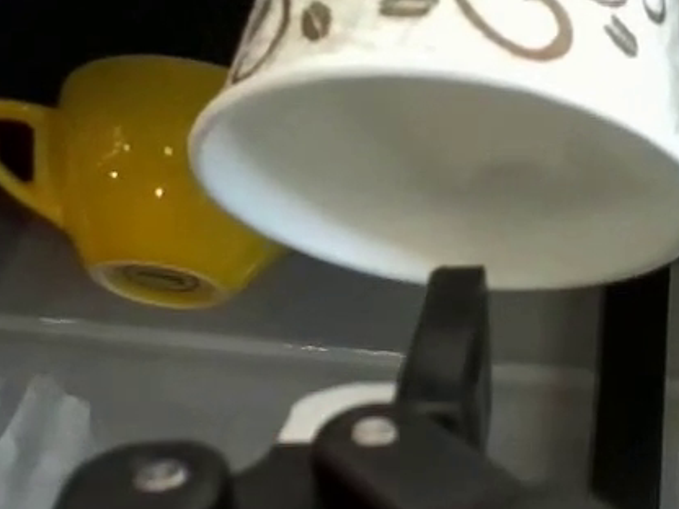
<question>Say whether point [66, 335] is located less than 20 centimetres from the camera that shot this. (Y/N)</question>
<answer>N</answer>
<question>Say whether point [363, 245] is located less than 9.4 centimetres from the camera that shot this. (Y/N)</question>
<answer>N</answer>
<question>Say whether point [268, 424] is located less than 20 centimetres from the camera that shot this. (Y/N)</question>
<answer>N</answer>
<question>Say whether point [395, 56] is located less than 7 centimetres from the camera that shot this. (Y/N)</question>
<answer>N</answer>
